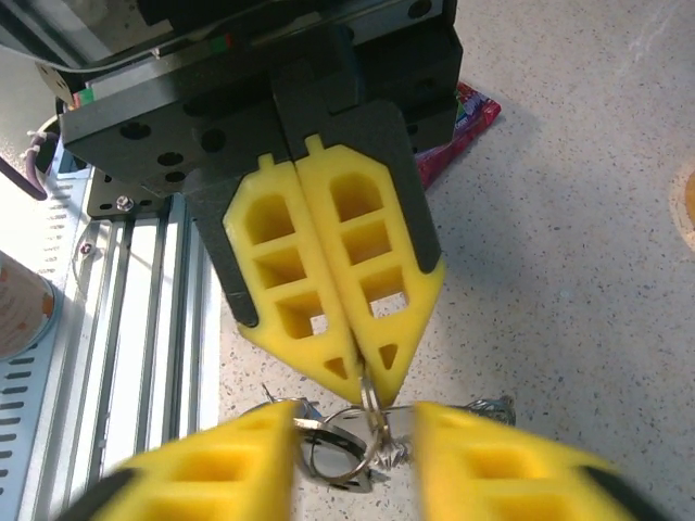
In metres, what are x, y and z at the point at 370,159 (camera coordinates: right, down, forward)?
(0.005, -0.024, 0.095)

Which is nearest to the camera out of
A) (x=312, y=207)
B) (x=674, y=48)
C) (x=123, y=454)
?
(x=312, y=207)

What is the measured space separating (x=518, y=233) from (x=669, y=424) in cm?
17.9

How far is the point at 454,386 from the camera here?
312 mm

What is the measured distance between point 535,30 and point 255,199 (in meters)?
0.550

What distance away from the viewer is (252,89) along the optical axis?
0.329ft

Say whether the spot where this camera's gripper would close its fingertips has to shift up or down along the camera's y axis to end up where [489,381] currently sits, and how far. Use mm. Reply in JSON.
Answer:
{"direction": "down", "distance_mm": 52}

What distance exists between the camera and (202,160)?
0.337 feet

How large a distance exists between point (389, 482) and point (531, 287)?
0.625 ft

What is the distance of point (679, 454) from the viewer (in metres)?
0.293

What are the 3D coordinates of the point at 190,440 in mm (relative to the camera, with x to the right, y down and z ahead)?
(-27, 30, 73)

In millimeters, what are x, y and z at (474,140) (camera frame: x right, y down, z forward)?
(125, -125, 426)

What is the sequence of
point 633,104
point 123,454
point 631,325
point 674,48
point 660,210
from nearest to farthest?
1. point 123,454
2. point 631,325
3. point 660,210
4. point 633,104
5. point 674,48

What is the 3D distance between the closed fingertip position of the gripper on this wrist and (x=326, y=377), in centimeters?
1.4

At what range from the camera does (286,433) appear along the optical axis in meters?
0.075

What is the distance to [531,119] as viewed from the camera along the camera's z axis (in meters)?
0.439

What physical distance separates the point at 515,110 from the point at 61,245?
1.497ft

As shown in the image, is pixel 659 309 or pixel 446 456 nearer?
pixel 446 456

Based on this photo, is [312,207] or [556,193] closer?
[312,207]

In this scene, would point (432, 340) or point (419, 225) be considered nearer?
point (419, 225)

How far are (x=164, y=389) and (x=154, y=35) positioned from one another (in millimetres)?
277

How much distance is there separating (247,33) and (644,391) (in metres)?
0.356

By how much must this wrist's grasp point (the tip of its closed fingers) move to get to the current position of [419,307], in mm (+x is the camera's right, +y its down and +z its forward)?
(15, -24, 8)

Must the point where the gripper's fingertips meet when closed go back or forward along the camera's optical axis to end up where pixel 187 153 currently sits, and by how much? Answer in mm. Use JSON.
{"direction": "forward", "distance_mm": 21}

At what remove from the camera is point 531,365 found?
0.320m

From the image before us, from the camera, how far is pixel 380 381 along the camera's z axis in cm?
10.3

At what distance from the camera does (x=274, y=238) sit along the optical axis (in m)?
0.107
